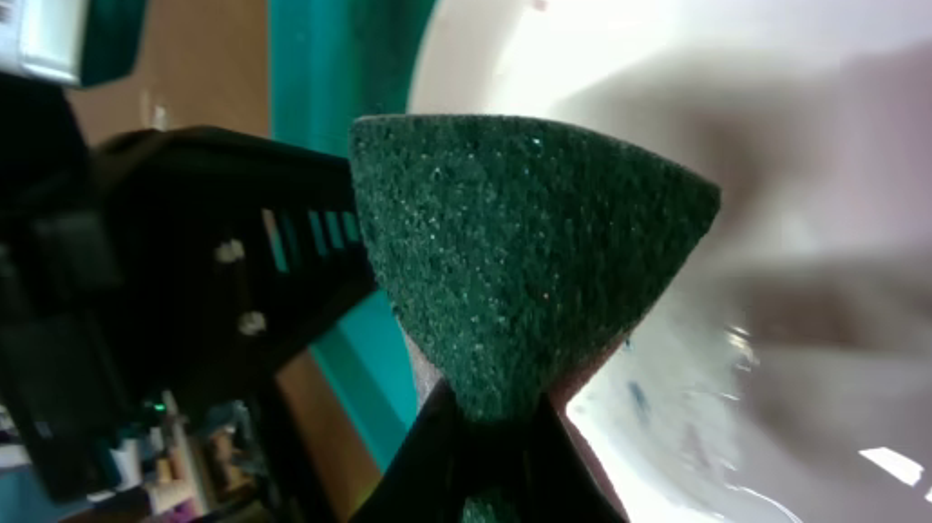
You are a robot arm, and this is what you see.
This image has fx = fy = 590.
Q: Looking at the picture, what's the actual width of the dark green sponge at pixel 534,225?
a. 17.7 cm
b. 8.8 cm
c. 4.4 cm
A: c
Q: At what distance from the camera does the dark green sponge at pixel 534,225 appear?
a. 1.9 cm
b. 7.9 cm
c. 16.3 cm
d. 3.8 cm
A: b
